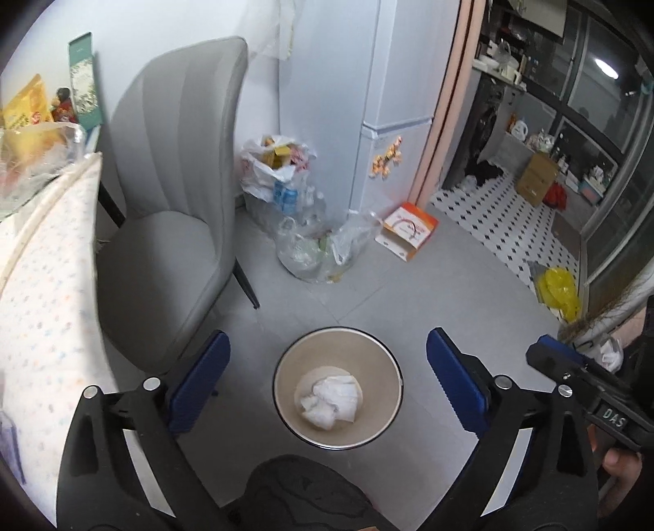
The grey chair at pixel x=164, y=229 appears at a camera distance of 0.585 m.
Taking depth into account, the grey chair at pixel x=164, y=229 and the round beige waste bin at pixel x=384, y=392 are 0.692 m apart.
Seen from the camera, the round beige waste bin at pixel x=384, y=392 lies at a depth of 0.482 m.
